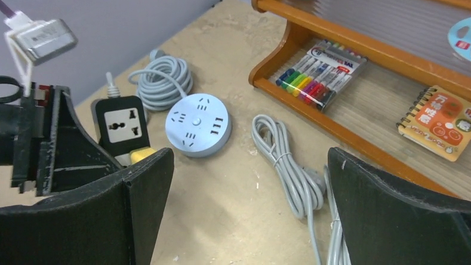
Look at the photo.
Q1. Need the left-right offset of the round outlet wrt the fingertips.
[A] 8.9 centimetres to the left [B] 8.9 centimetres to the right
A1. A

Q2. Measured only along the gripper's pointing direction, how far away from the fingertips is the notebook?
[A] 15.1 centimetres [B] 21.9 centimetres
A2. A

Q3. For alignment with the notebook, what lateral step should the arm take?
[A] 27.2 centimetres to the left [B] 27.2 centimetres to the right
A3. B

